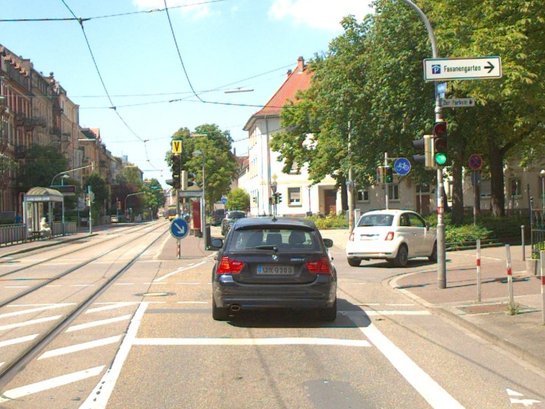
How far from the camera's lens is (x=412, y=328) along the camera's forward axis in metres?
11.4

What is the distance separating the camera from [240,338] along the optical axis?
34.8 feet

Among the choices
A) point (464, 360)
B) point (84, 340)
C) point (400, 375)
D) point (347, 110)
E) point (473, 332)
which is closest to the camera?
point (400, 375)

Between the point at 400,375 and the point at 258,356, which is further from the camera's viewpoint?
the point at 258,356

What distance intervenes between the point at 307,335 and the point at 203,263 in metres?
15.7

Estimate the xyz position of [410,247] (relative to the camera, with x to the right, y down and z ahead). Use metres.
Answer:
(3.78, 1.14, 24.11)

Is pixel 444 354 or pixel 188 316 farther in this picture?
pixel 188 316

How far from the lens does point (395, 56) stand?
115ft

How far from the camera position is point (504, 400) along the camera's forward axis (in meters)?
7.26

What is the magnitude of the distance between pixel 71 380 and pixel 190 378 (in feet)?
3.53

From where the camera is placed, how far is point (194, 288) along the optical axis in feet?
56.8

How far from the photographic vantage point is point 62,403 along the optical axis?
6884 millimetres

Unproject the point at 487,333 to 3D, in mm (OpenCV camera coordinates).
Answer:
(2722, 1553, 11115)

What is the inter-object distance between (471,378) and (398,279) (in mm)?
11201

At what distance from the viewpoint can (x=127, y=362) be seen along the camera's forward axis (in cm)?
895

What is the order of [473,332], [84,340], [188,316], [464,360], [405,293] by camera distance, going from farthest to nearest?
[405,293] > [188,316] > [473,332] > [84,340] > [464,360]

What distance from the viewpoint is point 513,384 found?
308 inches

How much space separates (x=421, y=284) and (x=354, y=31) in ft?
70.8

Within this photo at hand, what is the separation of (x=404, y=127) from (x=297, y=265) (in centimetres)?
2795

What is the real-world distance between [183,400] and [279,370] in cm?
156

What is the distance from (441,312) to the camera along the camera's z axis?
1357cm

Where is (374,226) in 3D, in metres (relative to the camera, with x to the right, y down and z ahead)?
(2.75, 0.55, 23.64)
